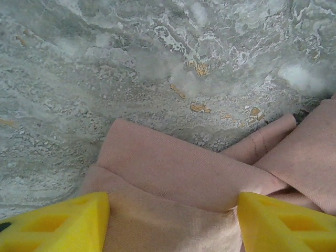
<question>Along the viewing direction, how far away is the t-shirt at (173, 173)? [millimetres] Digits only.</question>
<answer>94</answer>
<question>How far is the point at (187, 219) from me, looking through this camera? [millimetres] Digits only.</question>
<answer>86</answer>
<question>Check: the point at (126, 178) nearer than 200 millimetres to camera?</question>
<answer>yep</answer>
<question>Depth to the point at (167, 48), please. [millimetres] Digits only.</question>
<answer>98</answer>
<question>What is the depth value of the point at (117, 162)? [millimetres] Digits only.</question>
<answer>95</answer>
<question>How far off is the point at (244, 25) from whoever took this picture? [millimetres] Digits only.</question>
<answer>102</answer>
<question>Camera distance of the point at (99, 238)? [millimetres] Digits only.</question>
<answer>83</answer>
<question>I want to know how far the point at (2, 118) is from the camera. [millimetres] Digits only.</question>
<answer>93</answer>
